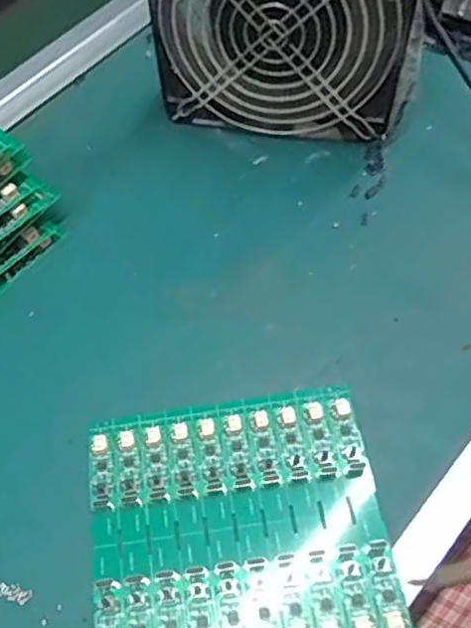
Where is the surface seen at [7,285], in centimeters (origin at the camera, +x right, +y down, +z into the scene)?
(-14.0, -1.6, 37.7)

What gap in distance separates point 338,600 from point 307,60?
301mm

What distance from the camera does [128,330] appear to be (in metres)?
0.365

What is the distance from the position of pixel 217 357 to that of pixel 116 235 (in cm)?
11.1

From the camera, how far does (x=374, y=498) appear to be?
0.299 metres

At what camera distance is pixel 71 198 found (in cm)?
41.4

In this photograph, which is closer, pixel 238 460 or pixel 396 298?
pixel 238 460

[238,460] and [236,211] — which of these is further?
[236,211]

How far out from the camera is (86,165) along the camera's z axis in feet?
1.417

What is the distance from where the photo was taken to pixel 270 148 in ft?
1.429

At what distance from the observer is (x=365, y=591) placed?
275 millimetres

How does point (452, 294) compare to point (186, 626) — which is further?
point (452, 294)

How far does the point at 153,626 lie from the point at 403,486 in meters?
0.136

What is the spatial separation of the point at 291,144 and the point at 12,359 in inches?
9.09

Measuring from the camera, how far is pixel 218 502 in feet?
0.986

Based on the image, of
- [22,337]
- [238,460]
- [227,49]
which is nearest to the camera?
[238,460]

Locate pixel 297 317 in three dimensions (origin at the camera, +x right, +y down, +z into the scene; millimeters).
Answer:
(35, 4, 363)

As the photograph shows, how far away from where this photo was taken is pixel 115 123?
45.4 centimetres

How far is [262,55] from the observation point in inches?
15.51

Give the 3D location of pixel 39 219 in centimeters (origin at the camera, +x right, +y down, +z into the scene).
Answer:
(-12.2, -5.7, 38.6)

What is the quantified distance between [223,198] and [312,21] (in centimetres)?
11.0

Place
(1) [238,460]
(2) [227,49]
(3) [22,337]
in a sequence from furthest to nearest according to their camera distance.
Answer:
(2) [227,49] → (3) [22,337] → (1) [238,460]

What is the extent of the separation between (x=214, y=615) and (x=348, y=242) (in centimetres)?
22.9
